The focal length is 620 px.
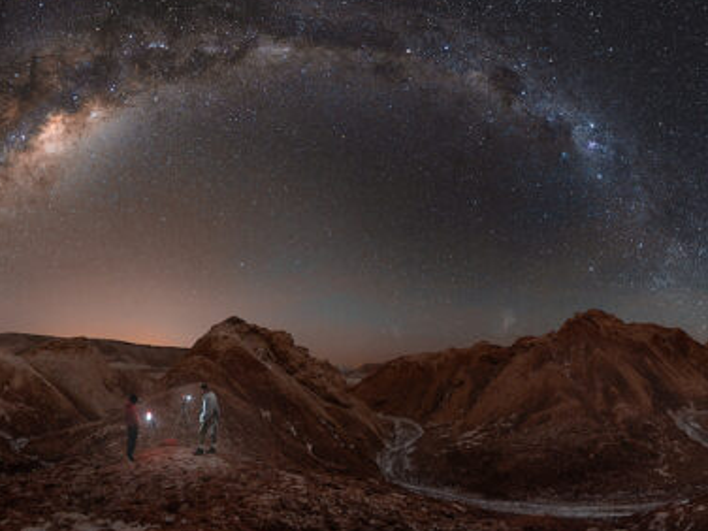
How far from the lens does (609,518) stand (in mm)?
36498

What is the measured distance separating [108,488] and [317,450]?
25.2 m

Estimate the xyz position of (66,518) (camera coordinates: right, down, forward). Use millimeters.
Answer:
(-8907, 7865, 18894)

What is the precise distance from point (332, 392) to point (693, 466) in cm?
3484

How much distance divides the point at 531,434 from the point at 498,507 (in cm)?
2297

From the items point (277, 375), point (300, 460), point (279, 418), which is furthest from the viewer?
point (277, 375)

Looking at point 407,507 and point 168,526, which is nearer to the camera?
point 168,526

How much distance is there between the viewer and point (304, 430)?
4734 centimetres

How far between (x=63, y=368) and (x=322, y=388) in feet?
90.4

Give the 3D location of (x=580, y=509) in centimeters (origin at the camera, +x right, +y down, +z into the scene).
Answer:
(1468, 1591, 4144)

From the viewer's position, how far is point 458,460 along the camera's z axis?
190 feet

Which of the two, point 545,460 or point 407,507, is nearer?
point 407,507

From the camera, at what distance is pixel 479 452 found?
59483 mm

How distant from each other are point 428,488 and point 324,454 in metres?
8.47

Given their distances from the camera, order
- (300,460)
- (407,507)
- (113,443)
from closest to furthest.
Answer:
(407,507)
(113,443)
(300,460)

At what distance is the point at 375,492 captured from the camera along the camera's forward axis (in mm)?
24080

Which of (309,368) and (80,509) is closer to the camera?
(80,509)

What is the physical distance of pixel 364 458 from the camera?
5148 cm

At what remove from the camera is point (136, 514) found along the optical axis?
19123 mm

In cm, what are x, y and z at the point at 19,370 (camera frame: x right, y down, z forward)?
(-3013, 951, 5429)

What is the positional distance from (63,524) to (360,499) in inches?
390

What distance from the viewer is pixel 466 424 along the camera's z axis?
74.2 m

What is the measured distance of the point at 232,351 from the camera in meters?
56.0
